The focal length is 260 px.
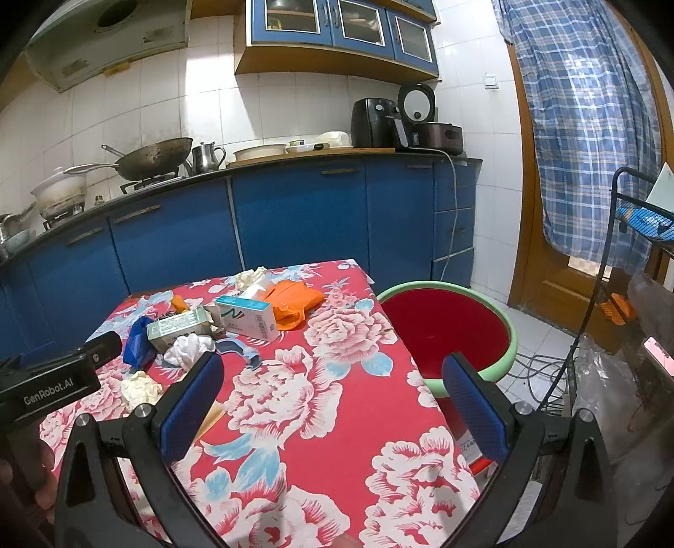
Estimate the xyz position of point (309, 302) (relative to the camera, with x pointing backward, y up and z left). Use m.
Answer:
(-0.364, -0.031, 0.036)

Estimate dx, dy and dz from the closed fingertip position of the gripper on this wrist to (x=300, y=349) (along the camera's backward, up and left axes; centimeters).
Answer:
(-16.9, -4.6, 4.3)

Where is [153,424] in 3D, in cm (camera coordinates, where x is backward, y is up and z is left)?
(-5.3, -4.3, 5.4)

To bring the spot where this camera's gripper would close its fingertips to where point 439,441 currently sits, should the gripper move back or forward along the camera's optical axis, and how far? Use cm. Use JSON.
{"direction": "forward", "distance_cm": 3.8}

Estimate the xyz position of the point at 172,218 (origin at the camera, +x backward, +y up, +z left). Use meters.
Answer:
(-0.612, 0.173, 0.458)

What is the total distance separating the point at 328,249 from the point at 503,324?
65.0 cm

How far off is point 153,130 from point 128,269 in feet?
2.406

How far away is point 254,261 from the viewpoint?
30.74 inches

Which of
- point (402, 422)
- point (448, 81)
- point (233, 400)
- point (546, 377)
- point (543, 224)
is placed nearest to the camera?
point (402, 422)

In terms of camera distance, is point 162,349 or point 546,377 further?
point 546,377

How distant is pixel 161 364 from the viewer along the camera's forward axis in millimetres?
281

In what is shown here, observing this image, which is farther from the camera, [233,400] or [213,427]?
[233,400]

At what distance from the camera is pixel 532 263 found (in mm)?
1050

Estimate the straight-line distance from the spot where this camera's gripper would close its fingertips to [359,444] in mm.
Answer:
111

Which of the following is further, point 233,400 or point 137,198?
point 137,198

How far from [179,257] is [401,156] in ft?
2.854

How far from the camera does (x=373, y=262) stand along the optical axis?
1019 millimetres

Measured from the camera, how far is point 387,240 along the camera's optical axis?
101.6cm

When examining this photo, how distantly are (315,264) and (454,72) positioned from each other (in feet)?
4.743

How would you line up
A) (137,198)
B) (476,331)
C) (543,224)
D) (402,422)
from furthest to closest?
1. (543,224)
2. (137,198)
3. (476,331)
4. (402,422)

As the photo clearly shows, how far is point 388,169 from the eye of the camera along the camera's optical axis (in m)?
0.907

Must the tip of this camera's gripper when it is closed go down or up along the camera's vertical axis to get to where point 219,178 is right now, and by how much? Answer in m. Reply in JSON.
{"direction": "up", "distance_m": 0.323}

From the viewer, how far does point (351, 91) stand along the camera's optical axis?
1205 mm

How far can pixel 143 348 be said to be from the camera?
0.887ft

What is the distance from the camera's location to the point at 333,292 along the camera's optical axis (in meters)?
0.427

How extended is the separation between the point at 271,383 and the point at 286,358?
0.039 meters

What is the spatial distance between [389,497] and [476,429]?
11.9cm
